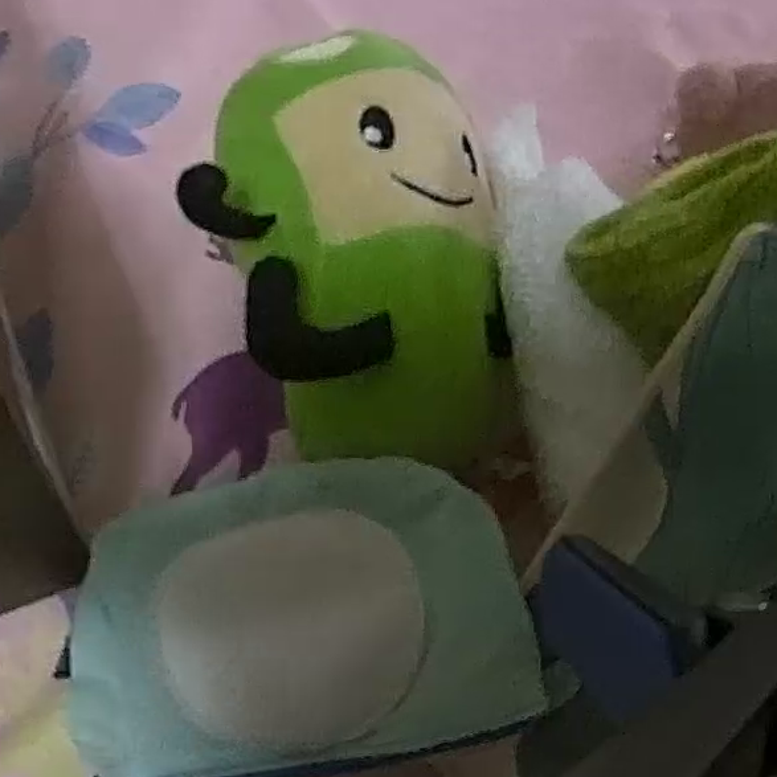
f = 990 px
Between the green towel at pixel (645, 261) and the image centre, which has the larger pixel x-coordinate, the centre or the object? the object
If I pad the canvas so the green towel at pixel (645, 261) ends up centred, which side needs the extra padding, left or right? right
